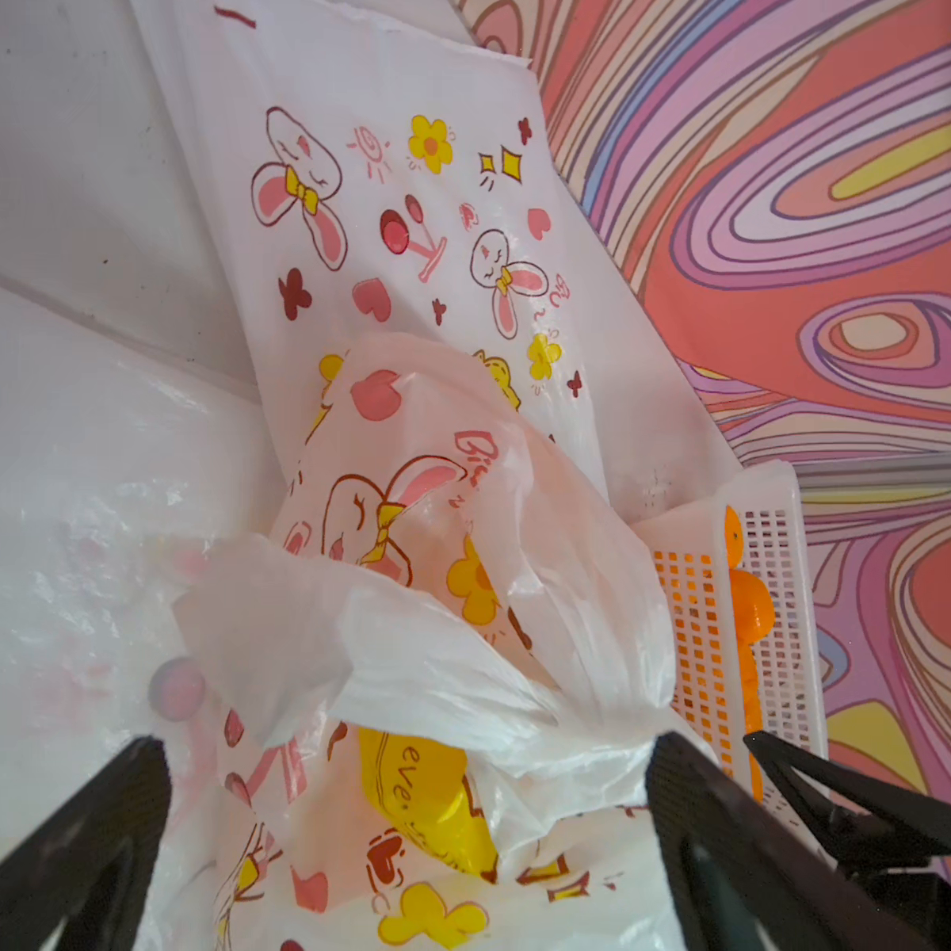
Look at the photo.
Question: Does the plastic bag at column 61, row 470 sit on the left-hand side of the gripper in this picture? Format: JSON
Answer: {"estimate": true}

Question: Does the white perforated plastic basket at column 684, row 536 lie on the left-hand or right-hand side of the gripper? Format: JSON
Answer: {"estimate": "right"}

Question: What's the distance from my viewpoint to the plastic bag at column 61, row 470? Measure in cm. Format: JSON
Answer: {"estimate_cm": 20.3}

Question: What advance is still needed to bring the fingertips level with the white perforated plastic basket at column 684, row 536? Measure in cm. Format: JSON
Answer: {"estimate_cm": 30.1}

